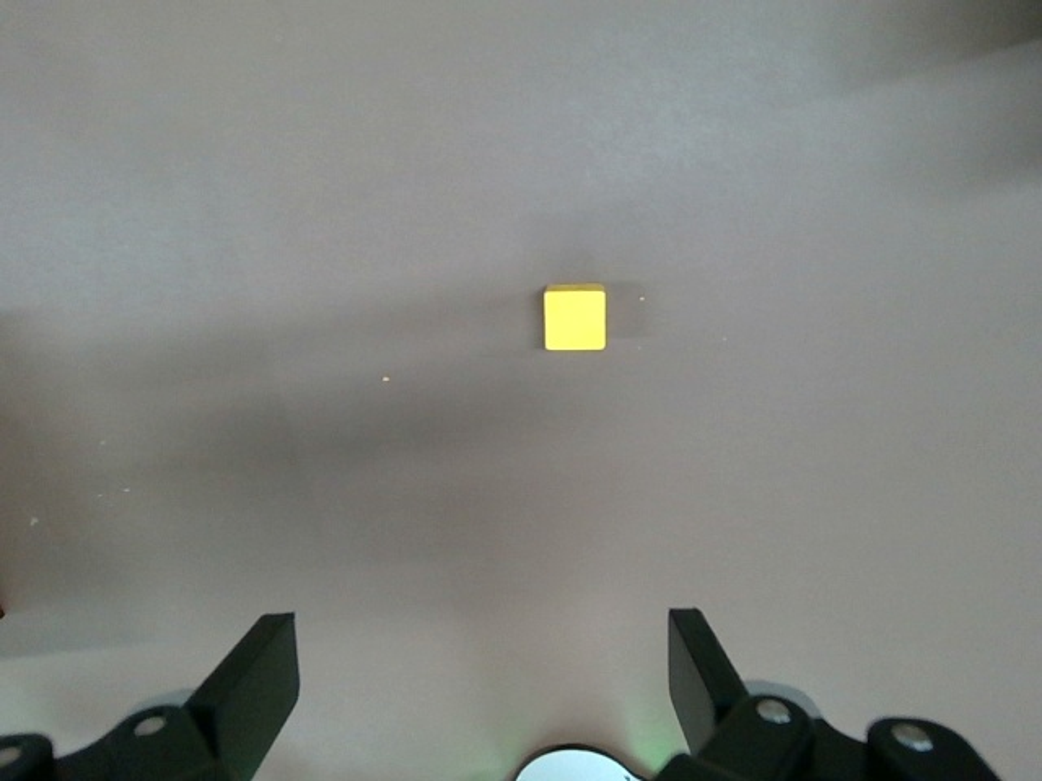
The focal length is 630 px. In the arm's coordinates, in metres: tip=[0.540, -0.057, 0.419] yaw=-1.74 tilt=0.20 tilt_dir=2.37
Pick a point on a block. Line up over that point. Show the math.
Block: pixel (573, 316)
Spot straight below the gripper: (558, 339)
Error right in the picture ≈ 0.012 m
Error up in the picture ≈ 0.019 m
Picture right, in the arm's axes = (cos(yaw), sin(yaw)) = (cos(-1.74), sin(-1.74)) = (-0.168, -0.986)
Picture up, in the arm's axes = (-sin(yaw), cos(yaw)) = (0.986, -0.168)
Move = error right * picture right + error up * picture up = 0.012 * (-0.168, -0.986) + 0.019 * (0.986, -0.168) = (0.017, -0.015) m
Goal = tip + move = (0.540, -0.057) + (0.017, -0.015) = (0.557, -0.072) m
Length of the move = sqrt(0.017^2 + (-0.015)^2) = 0.023 m
Lined up already (within 0.02 m)? 0.023 >= 0.02, so no
